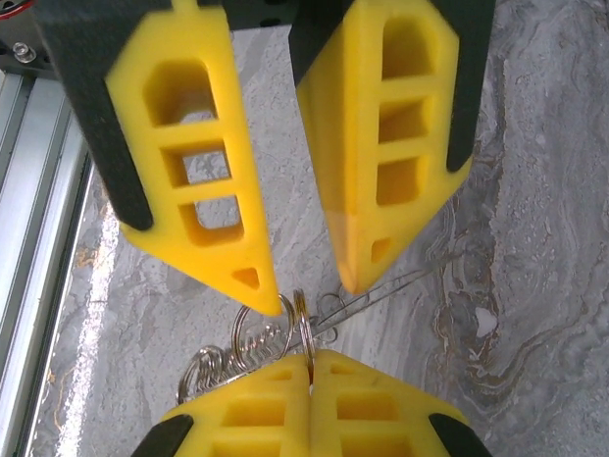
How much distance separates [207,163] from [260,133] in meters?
0.05

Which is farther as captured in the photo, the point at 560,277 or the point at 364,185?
the point at 560,277

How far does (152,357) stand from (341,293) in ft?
0.43

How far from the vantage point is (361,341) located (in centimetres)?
26.4

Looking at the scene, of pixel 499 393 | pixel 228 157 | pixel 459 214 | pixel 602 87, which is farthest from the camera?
pixel 602 87

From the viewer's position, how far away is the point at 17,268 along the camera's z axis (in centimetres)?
23.9

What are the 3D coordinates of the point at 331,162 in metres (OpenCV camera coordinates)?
(0.006, -0.015, 0.086)

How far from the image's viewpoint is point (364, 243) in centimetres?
8.1

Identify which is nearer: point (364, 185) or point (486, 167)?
point (364, 185)

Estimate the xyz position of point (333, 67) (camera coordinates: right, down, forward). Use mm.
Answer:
(6, -31, 74)

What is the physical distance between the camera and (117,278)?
0.25 m

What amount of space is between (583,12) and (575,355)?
0.36m

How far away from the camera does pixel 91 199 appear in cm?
25.7

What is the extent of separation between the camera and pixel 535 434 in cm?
26.8

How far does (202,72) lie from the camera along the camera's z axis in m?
0.06

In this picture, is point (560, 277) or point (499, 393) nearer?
point (499, 393)

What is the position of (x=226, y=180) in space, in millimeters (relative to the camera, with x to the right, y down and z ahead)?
(-14, -9, 69)

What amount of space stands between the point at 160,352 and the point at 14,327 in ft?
0.29

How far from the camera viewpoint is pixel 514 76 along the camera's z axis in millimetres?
358

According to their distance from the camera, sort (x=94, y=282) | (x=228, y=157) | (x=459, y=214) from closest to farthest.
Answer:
1. (x=228, y=157)
2. (x=94, y=282)
3. (x=459, y=214)

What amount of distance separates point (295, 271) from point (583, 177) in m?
0.28

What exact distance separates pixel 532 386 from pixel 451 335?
0.07 metres

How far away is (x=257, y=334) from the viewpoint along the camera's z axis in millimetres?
251
